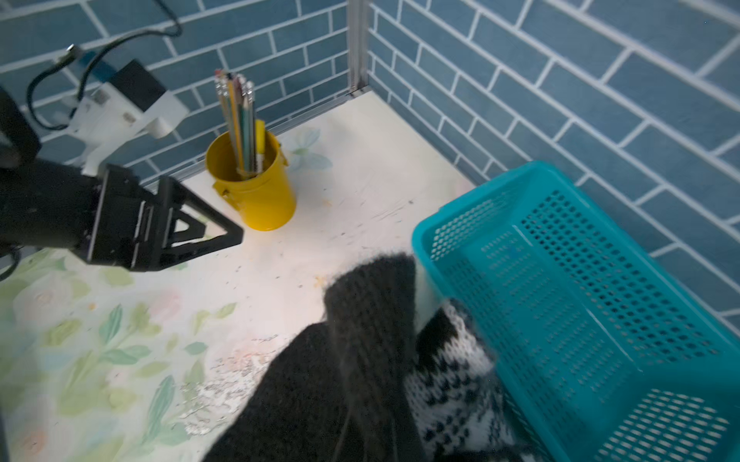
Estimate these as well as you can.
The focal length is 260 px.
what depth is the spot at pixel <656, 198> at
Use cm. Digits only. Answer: 31.6
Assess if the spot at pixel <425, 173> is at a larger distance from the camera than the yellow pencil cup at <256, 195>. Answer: Yes.
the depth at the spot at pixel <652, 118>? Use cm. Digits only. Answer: 28.7
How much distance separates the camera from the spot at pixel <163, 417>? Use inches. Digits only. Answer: 12.4
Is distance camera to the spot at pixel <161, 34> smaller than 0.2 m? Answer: No.
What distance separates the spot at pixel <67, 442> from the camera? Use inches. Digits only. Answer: 11.7
